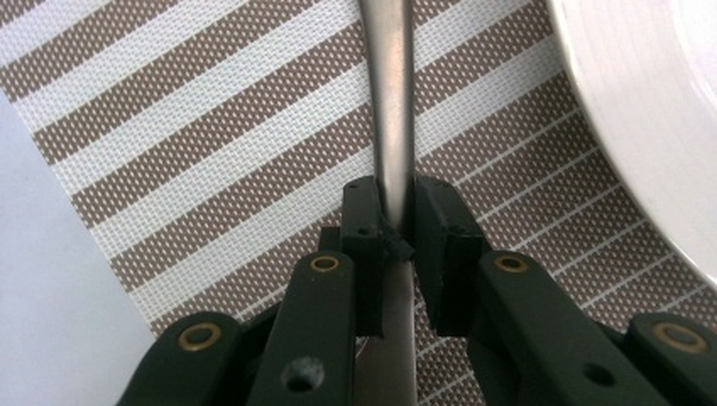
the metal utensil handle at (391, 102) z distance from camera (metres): 0.094
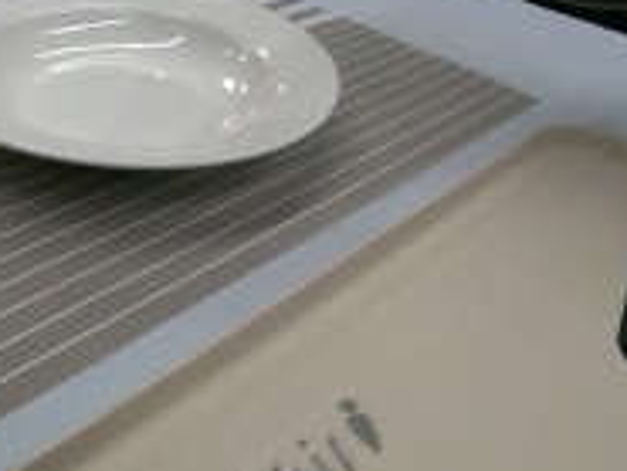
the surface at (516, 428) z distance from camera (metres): 0.257
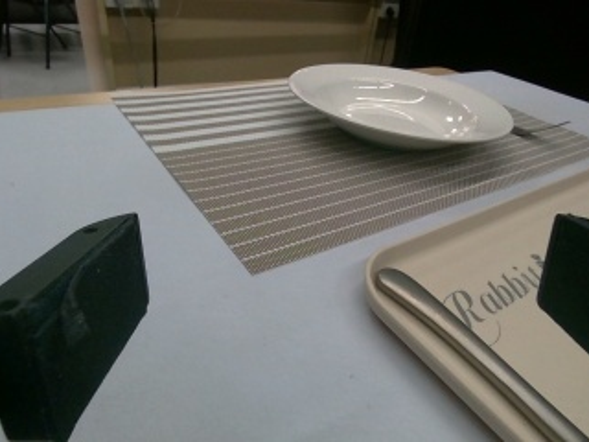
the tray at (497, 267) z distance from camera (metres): 0.230
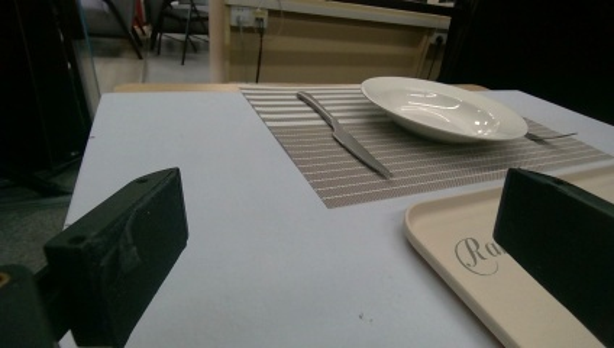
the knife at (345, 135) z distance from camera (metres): 0.363
